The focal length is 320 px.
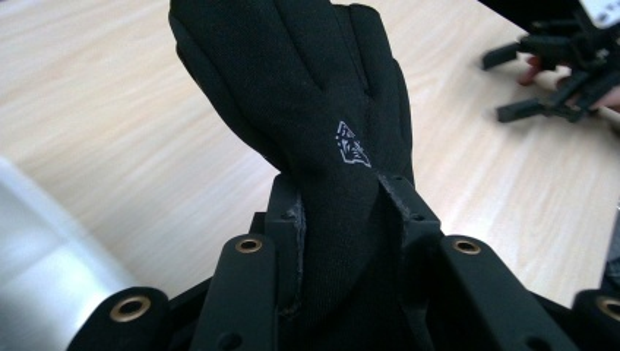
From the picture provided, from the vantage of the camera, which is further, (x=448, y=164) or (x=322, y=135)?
(x=448, y=164)

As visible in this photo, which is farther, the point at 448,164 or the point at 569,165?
the point at 569,165

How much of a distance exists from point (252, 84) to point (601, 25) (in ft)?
1.243

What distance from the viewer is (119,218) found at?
23.5cm

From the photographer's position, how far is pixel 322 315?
85 mm

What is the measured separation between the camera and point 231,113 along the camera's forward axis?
0.104 meters

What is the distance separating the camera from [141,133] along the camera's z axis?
0.270 m

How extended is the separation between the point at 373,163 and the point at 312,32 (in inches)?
1.89

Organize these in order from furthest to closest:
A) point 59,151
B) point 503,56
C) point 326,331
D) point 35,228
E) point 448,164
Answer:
point 503,56 → point 448,164 → point 59,151 → point 35,228 → point 326,331

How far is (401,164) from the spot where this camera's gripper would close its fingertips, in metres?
0.030

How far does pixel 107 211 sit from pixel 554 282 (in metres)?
0.381

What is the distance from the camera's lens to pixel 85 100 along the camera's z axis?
0.902 ft

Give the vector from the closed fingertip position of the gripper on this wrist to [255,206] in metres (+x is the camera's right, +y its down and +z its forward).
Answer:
(-0.055, 0.018, 0.147)

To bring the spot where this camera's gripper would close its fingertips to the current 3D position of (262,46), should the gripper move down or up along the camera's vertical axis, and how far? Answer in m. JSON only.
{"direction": "up", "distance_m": 0.046}

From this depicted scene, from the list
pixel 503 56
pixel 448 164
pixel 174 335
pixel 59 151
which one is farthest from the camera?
pixel 503 56

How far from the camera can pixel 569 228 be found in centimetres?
31.4

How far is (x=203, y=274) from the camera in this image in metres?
0.230

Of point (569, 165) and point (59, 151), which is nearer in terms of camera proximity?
point (59, 151)

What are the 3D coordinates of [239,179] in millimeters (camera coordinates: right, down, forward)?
(-60, 3, 268)

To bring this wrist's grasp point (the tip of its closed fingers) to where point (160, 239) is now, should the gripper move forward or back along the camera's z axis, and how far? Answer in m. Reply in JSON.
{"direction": "forward", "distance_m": 0.121}

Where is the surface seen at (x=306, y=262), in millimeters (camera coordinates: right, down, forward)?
(-1, 24, 89)

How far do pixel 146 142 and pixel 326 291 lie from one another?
0.783ft

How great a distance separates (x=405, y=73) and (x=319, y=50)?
30.0 centimetres

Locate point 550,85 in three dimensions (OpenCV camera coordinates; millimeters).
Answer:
(320, -120, 419)

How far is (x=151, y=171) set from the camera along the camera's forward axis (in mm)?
257

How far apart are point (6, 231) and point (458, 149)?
1.272 feet

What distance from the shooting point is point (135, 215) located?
23.8cm
